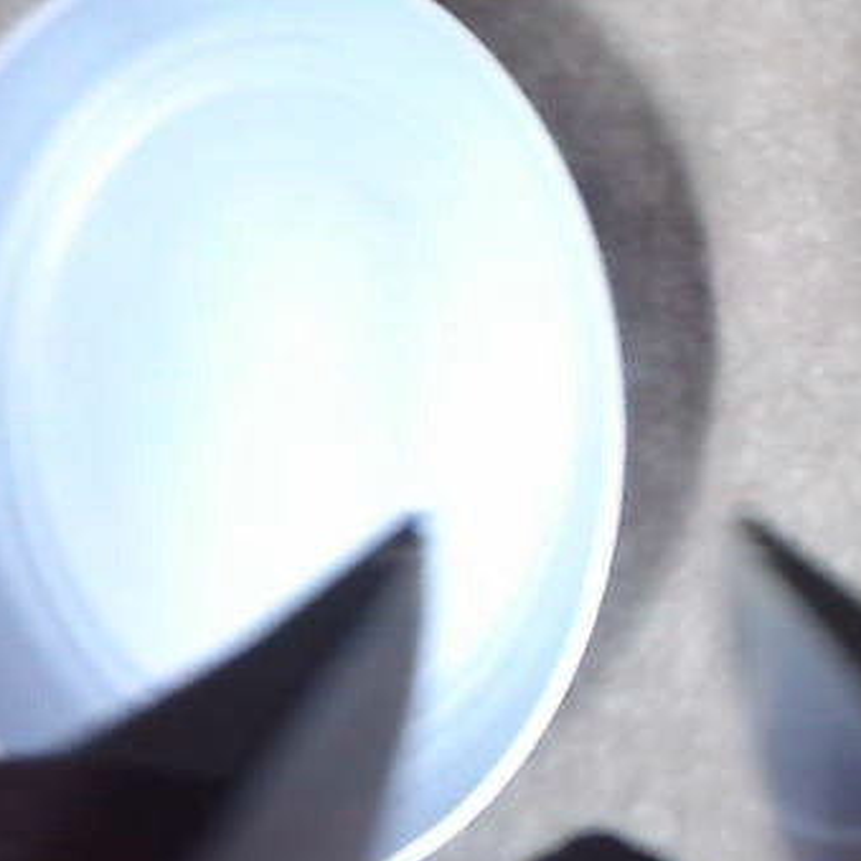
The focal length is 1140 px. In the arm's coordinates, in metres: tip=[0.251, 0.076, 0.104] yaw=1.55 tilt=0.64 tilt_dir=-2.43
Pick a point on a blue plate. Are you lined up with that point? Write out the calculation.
Blue plate: pixel (232, 374)
Where the gripper would land if it went straight down: (812, 526)
Error right in the image: about -0.137 m
Error up in the image: about 0.028 m
Image right, in the arm's axes = (cos(yaw), sin(yaw)) = (cos(1.55), sin(1.55)) = (0.021, 1.000)
Image up, in the arm's axes = (-sin(yaw), cos(yaw)) = (-1.000, 0.021)
Move = error right * image right + error up * image up = -0.137 * (0.021, 1.000) + 0.028 * (-1.000, 0.021) = (-0.031, -0.136) m
Goal = tip + move = (0.251, 0.076) + (-0.031, -0.136) = (0.220, -0.060) m
Distance to move = sqrt((-0.031)^2 + (-0.136)^2) = 0.139 m
Lined up (within 0.02 m)? 0.139 >= 0.02, so no
